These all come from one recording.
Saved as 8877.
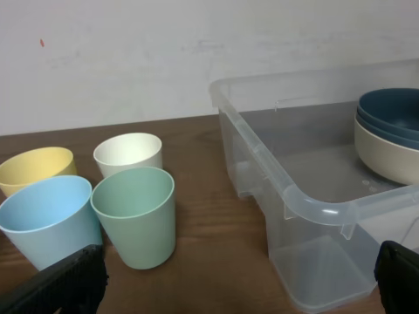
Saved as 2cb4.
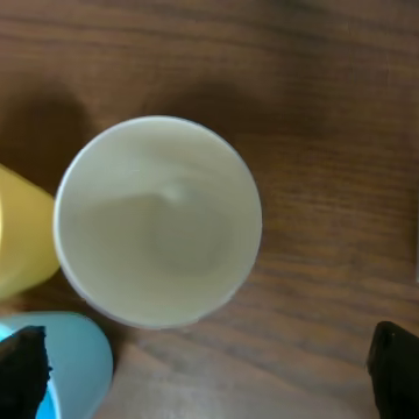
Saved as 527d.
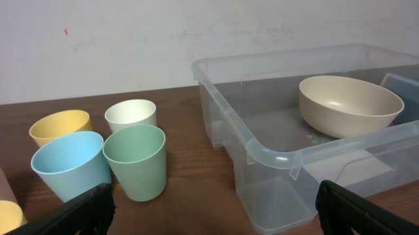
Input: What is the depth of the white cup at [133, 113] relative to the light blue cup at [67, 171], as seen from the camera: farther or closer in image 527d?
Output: farther
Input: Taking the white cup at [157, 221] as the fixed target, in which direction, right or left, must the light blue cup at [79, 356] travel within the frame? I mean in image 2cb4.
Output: right
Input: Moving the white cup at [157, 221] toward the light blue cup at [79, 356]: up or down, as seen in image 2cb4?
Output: down
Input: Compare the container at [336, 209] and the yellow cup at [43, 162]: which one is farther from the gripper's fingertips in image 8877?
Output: the yellow cup
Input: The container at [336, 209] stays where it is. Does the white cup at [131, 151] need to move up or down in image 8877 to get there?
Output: down
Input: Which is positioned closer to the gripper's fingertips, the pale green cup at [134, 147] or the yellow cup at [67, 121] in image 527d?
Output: the pale green cup
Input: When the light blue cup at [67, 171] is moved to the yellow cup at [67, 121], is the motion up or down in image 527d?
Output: up
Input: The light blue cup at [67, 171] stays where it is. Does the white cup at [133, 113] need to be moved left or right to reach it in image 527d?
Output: left
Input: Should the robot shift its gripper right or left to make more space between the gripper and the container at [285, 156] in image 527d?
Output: left
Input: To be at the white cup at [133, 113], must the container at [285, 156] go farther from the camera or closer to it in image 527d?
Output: farther
